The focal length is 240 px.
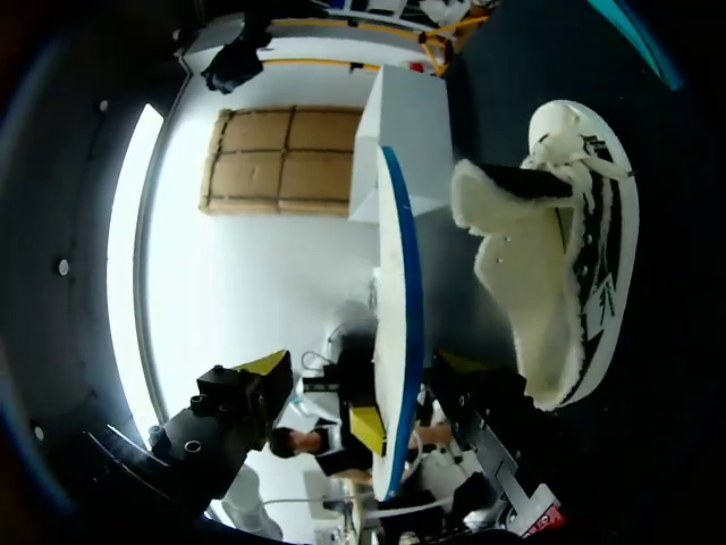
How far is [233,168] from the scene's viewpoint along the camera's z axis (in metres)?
1.37

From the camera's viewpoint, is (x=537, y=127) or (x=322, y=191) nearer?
(x=537, y=127)

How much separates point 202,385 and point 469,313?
0.34 metres

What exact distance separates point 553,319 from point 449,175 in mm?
316

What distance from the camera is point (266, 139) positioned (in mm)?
1390

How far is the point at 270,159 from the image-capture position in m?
1.40

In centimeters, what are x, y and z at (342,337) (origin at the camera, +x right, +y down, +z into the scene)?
(-2.6, 8.6, 29.4)

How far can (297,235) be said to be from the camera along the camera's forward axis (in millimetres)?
1547

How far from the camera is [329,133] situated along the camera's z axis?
142.9 centimetres

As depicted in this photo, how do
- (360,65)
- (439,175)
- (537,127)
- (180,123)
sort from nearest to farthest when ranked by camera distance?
(537,127) < (439,175) < (360,65) < (180,123)

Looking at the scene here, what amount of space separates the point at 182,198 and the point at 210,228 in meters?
0.39

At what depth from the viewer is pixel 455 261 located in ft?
1.25

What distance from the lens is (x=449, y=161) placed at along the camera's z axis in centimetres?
38.7

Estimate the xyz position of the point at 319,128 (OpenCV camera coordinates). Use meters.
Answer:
(-0.297, -0.956, 1.422)

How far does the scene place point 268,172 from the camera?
140.5cm

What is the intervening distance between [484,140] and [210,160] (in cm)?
174.6

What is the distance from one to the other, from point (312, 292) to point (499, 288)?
1490 mm

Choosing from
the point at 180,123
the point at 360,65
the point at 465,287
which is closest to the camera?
the point at 465,287

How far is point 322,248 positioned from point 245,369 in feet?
4.99

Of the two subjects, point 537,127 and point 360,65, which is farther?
point 360,65

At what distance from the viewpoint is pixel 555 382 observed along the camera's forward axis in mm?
134

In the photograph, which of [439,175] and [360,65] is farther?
[360,65]

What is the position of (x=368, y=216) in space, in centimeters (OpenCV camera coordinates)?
(1.4, -14.2, 63.4)
